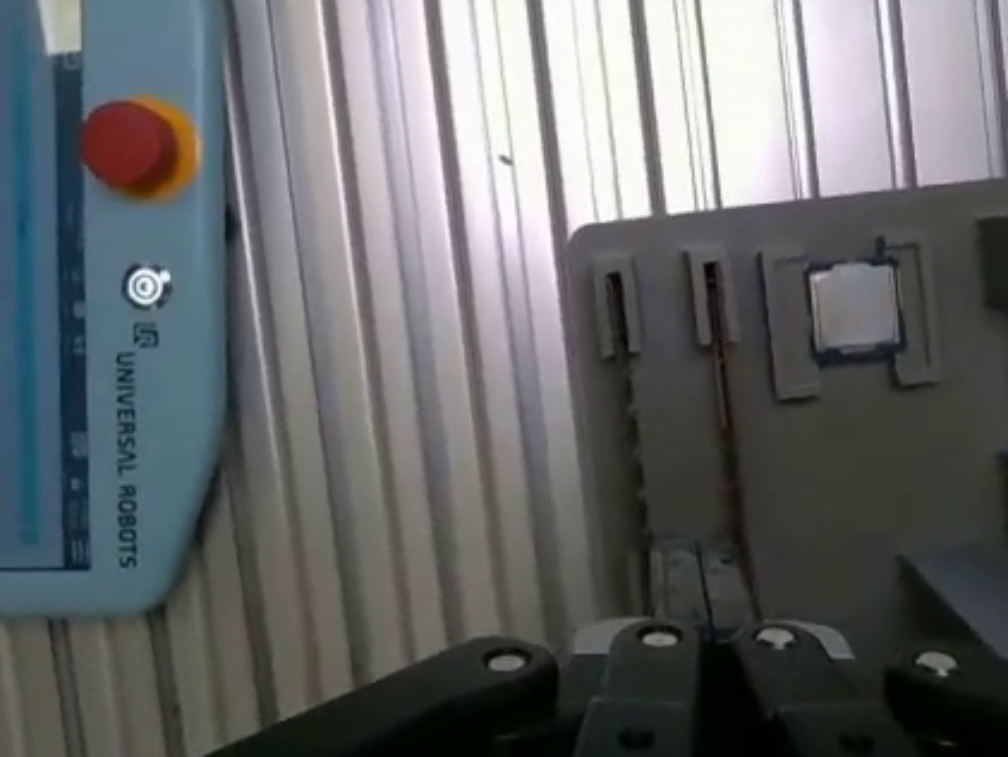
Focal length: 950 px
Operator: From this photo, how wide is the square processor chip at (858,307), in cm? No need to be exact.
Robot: ~3 centimetres
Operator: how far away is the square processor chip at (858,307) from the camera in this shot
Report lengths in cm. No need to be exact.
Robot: ~36 centimetres
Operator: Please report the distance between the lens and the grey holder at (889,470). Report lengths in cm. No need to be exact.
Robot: ~37 centimetres
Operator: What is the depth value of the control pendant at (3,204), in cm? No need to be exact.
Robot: ~34 centimetres
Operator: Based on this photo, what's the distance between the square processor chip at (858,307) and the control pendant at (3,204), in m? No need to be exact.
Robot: ~0.32 metres
